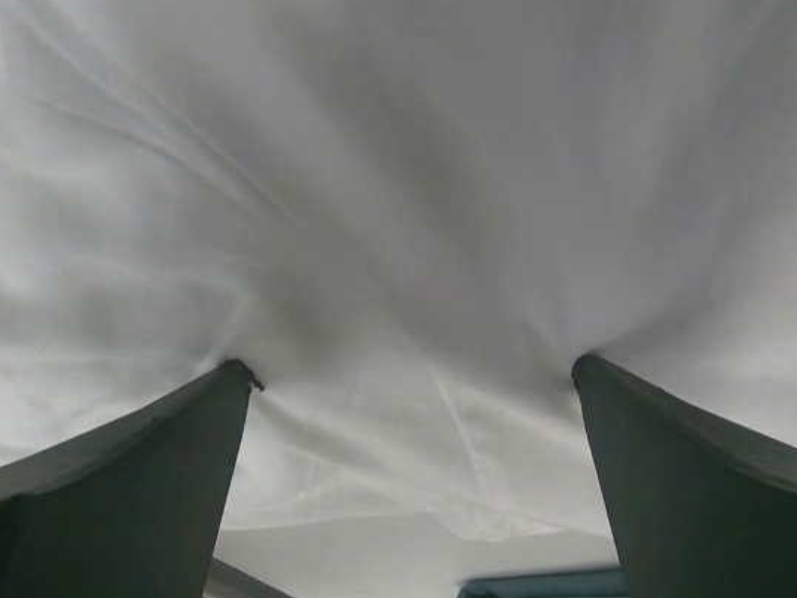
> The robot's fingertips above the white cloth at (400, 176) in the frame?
No.
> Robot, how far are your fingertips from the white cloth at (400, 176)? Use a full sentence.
Right now, the white cloth at (400, 176) is 5.9 centimeters from the gripper tips.
